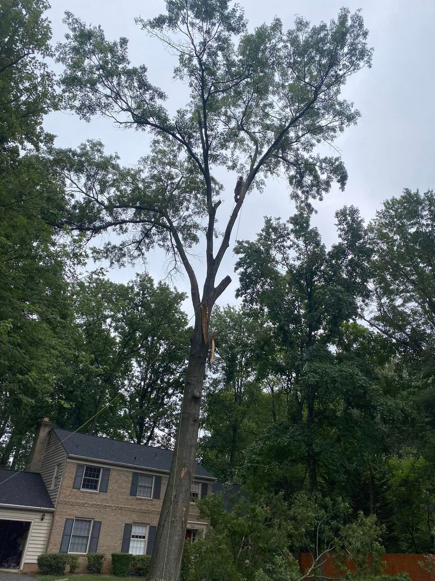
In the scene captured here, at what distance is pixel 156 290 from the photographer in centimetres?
3353

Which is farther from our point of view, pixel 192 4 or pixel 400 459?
pixel 400 459

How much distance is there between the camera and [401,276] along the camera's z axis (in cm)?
1948

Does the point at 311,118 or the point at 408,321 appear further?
the point at 408,321

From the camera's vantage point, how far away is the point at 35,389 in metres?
15.7

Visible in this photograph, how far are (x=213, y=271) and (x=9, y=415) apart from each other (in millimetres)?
24184

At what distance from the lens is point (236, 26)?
38.2 ft

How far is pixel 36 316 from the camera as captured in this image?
10477 mm

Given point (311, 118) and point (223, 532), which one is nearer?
point (223, 532)

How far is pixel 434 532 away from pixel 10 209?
14.5 m

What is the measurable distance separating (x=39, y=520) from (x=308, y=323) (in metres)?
13.8

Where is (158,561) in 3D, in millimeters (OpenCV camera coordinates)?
(-1012, 4668, 7555)

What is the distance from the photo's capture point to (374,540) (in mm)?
10766

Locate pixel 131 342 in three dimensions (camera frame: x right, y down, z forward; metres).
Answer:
(-6.40, 3.87, 32.69)

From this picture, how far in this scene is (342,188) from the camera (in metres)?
14.1

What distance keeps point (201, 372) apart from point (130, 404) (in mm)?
26356

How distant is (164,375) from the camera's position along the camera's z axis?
1374 inches

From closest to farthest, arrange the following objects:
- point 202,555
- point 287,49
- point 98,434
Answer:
1. point 202,555
2. point 287,49
3. point 98,434

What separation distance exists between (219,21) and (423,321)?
13774 mm

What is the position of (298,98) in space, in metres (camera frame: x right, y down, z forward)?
(2.37, -5.57, 12.74)

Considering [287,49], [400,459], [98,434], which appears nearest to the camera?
[287,49]

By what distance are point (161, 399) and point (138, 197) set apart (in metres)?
25.1

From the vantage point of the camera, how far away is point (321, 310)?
17797mm
